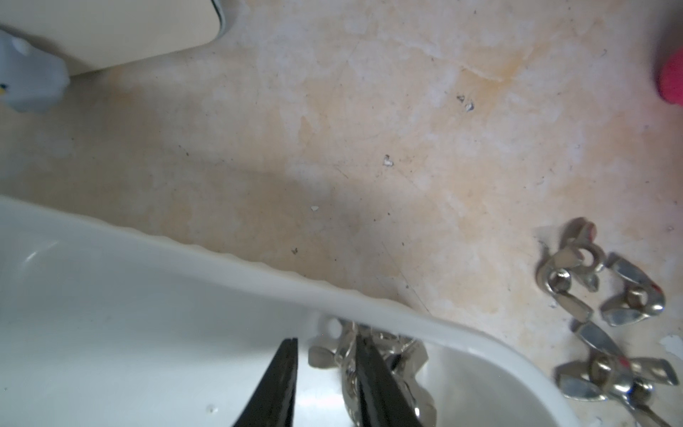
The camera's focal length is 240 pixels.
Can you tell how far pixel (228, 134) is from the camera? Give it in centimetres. 12.4 cm
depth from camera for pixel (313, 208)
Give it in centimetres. 12.5 cm
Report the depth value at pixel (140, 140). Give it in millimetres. 122 mm
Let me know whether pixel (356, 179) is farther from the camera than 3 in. Yes
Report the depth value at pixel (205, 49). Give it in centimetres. 12.5 cm
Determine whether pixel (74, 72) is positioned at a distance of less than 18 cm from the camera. Yes
